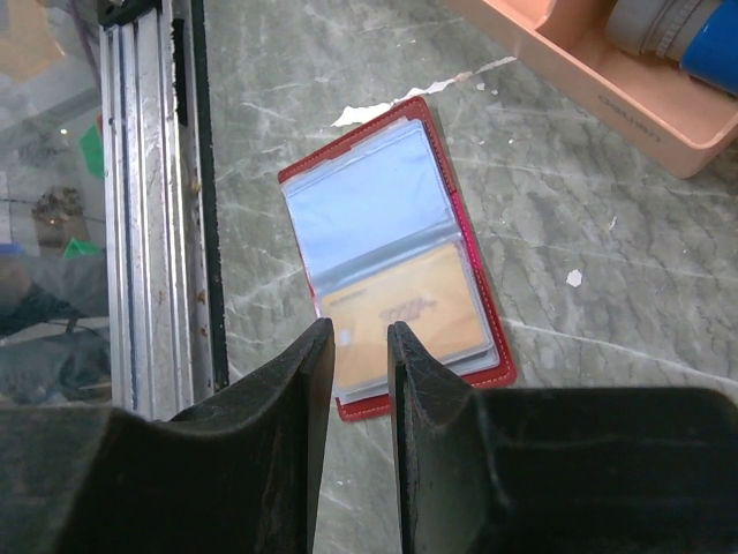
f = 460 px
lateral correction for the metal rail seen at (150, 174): Left.
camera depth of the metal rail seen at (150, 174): 0.355 metres.
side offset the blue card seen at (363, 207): Left 0.005 metres.
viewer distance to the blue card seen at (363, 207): 0.256 metres.
